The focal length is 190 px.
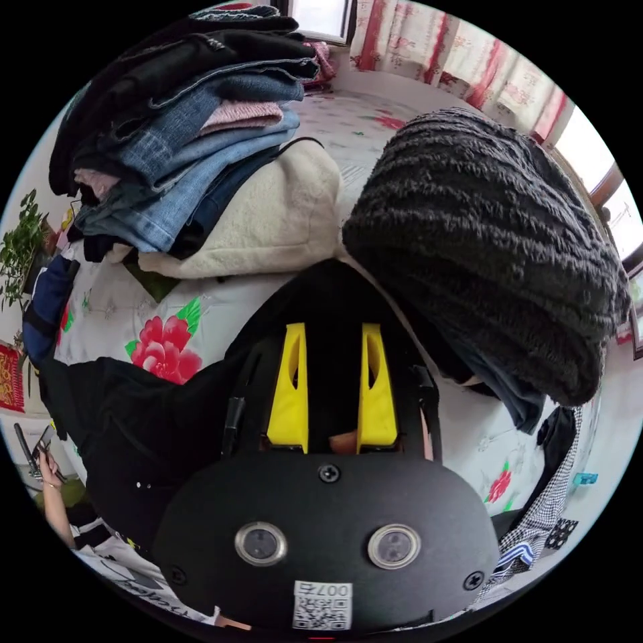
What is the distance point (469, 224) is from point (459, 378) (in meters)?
0.19

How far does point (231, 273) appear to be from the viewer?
0.691ft

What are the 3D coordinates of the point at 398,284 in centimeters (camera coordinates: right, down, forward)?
(6.7, -3.7, 15.3)

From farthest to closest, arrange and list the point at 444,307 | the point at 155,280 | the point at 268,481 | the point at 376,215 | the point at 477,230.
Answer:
the point at 155,280
the point at 444,307
the point at 376,215
the point at 477,230
the point at 268,481

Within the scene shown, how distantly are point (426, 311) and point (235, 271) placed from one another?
217 millimetres

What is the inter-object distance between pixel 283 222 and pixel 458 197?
0.20 meters

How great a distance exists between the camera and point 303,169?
221mm

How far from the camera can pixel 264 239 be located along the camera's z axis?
20.9 cm

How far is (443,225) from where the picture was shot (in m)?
0.08

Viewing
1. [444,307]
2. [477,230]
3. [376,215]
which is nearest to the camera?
[477,230]

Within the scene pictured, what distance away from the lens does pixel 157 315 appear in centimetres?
21.4

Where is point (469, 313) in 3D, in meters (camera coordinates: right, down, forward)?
(0.123, -0.012, 0.128)

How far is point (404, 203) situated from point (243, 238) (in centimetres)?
18.4

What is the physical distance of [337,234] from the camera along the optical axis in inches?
8.40

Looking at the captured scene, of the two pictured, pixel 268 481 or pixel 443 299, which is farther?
pixel 443 299

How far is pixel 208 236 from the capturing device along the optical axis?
188 millimetres

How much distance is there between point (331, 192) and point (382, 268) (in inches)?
6.19

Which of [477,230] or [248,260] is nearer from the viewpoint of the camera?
[477,230]

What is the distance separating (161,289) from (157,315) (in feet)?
0.13

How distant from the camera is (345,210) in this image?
0.24 m

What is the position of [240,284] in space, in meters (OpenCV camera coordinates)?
(-0.107, -0.056, 0.230)

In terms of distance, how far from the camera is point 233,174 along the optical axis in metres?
0.17

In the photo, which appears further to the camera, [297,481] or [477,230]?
[477,230]
